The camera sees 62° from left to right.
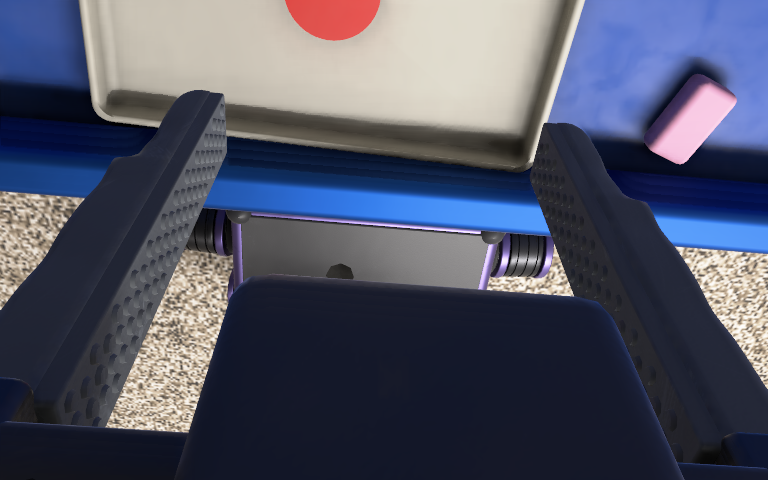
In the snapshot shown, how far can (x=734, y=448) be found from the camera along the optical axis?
0.080 metres

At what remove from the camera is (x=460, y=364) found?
4.4 cm

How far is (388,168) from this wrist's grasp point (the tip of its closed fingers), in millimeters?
214

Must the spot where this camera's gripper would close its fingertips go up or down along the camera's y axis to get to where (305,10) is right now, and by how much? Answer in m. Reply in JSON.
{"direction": "up", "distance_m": 0.092}

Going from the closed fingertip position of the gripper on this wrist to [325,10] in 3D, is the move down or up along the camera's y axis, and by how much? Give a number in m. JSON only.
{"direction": "up", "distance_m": 0.092}

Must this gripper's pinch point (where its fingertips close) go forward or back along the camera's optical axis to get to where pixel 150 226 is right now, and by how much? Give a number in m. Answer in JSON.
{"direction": "back", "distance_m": 0.057}

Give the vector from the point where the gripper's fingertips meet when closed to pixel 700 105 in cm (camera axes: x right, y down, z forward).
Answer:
(18.2, -5.0, 19.9)

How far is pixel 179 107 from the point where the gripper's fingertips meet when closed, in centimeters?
5.1

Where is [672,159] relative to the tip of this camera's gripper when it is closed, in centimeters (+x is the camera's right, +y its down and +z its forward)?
(17.6, -2.2, 22.0)

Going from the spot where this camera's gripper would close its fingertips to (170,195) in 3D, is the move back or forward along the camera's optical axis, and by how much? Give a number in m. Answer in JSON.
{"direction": "back", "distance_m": 0.047}

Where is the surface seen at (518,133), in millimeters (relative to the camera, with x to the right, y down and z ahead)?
(82, -65, 390)

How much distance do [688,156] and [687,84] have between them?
0.043m

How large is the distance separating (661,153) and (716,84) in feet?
0.156

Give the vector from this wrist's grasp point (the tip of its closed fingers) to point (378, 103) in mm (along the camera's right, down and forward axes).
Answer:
(-3, -54, 212)

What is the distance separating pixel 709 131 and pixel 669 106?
2.7cm

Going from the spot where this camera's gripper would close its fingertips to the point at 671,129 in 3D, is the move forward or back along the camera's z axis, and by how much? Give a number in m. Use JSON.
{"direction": "forward", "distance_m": 0.208}

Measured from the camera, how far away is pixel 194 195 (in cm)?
13.6

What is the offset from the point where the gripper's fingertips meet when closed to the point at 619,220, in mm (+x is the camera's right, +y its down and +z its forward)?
(47, 23, -42)

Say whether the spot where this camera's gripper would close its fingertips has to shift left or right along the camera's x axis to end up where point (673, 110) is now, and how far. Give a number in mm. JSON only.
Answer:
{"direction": "right", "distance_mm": 170}

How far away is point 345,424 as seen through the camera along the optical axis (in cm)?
3.9
